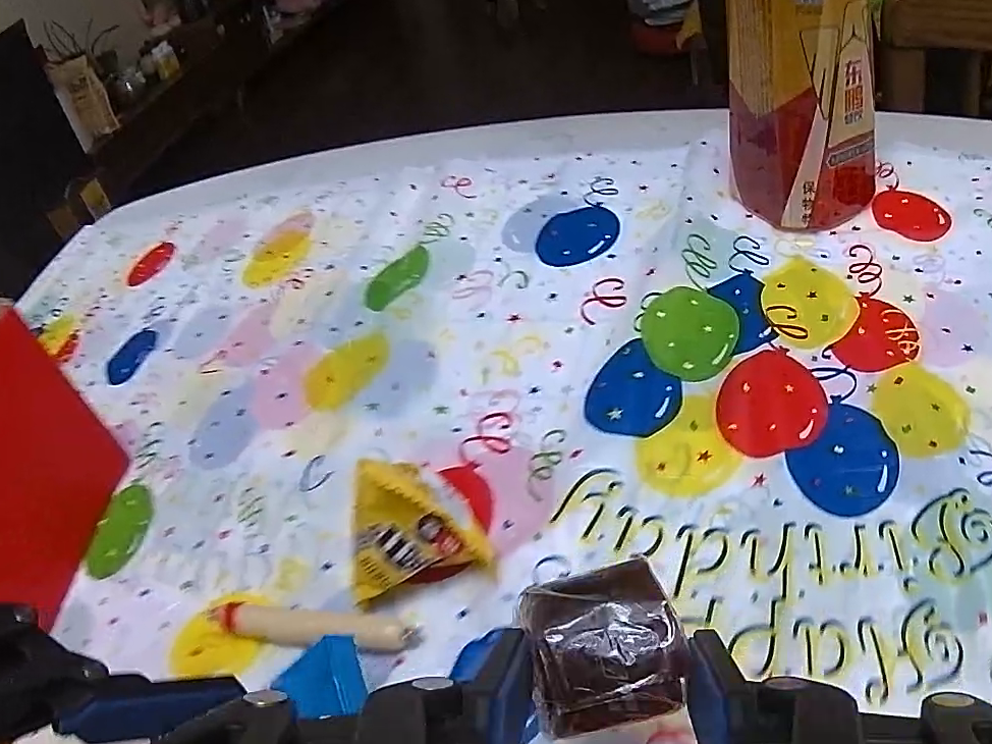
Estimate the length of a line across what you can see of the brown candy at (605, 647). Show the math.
True span ≈ 3.0 cm
Edges: (587, 574), (624, 722)
Apparent span = √((624 − 587)² + (722 − 574)²) = 153 px
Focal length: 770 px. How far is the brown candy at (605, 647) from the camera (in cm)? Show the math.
Distance from the camera = focal length × true span / apparent span = 770 × 3.0 / 153 = 15.1 cm
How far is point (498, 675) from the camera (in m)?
0.111
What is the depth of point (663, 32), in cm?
210.3
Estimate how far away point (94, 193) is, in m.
1.814
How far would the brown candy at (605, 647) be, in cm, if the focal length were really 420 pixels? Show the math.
Distance from the camera = focal length × true span / apparent span = 420 × 3.0 / 153 = 8.2 cm
